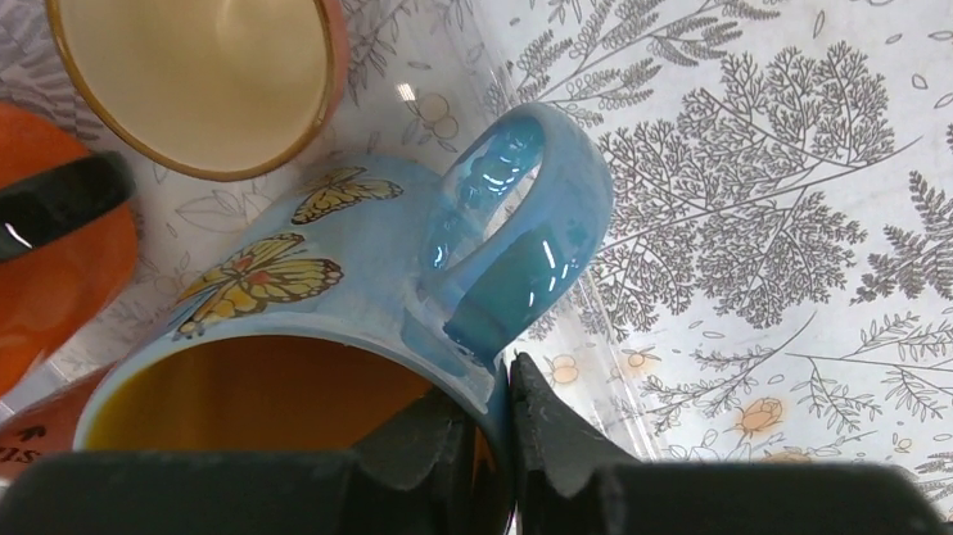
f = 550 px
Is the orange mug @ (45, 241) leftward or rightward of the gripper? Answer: Left.
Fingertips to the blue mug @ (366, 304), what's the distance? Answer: 0.058 meters.
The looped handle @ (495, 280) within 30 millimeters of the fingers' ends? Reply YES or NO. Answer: NO.
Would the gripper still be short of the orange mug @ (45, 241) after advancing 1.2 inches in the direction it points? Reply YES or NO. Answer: NO.
